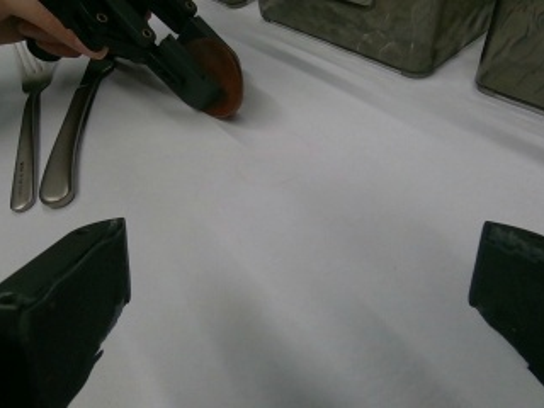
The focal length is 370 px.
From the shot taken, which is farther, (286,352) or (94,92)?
(94,92)

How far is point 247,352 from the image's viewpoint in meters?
0.130

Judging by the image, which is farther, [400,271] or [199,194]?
[199,194]

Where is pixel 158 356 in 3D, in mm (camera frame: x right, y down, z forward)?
(-42, 56, 134)

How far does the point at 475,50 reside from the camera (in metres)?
0.215

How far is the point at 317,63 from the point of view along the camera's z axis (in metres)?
0.235

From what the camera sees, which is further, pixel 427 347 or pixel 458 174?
pixel 458 174

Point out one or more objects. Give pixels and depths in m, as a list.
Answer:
- fork (28, 135): 0.238 m

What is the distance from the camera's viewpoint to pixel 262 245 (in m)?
0.157

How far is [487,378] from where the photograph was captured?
113 millimetres

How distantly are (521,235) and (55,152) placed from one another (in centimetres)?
23.3

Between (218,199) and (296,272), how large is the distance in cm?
5.6

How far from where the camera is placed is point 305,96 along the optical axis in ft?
0.712

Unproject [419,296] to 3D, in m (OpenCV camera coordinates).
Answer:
(0.052, 0.033, 0.132)

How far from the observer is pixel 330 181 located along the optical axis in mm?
173

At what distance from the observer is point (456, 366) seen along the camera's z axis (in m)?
0.116

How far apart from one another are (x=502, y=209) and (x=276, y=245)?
0.091 meters

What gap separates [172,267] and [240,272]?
0.031 m
